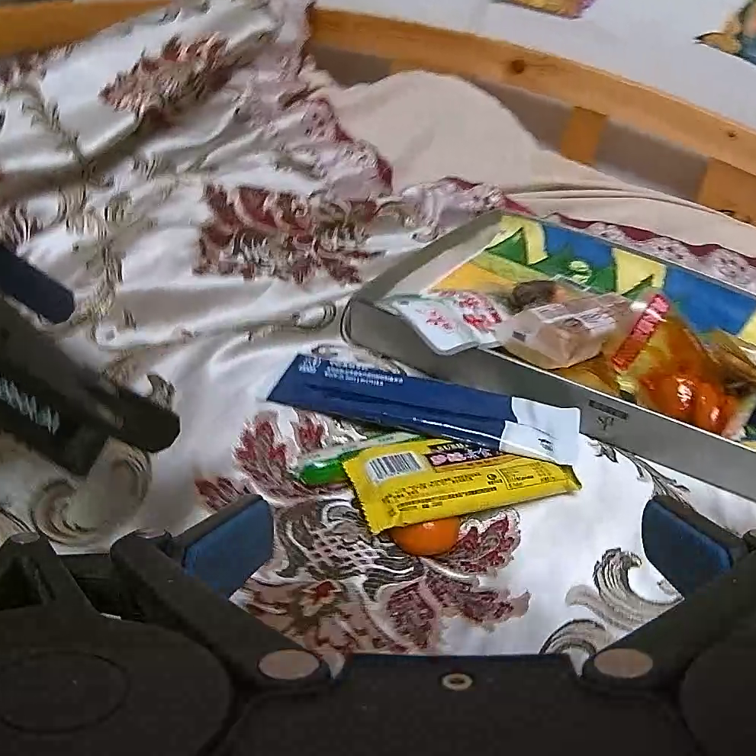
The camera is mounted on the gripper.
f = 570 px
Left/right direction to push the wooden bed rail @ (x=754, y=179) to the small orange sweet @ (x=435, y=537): left.
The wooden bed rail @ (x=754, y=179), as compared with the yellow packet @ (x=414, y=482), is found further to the right in the image.
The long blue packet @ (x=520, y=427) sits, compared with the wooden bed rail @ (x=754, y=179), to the left in the photo.
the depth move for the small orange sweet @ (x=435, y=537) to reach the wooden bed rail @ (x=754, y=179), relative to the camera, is farther
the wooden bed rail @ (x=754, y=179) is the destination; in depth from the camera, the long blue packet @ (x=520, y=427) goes farther
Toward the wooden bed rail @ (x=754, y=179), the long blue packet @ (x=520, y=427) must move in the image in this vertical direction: up.
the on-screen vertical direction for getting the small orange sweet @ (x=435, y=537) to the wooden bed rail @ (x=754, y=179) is up
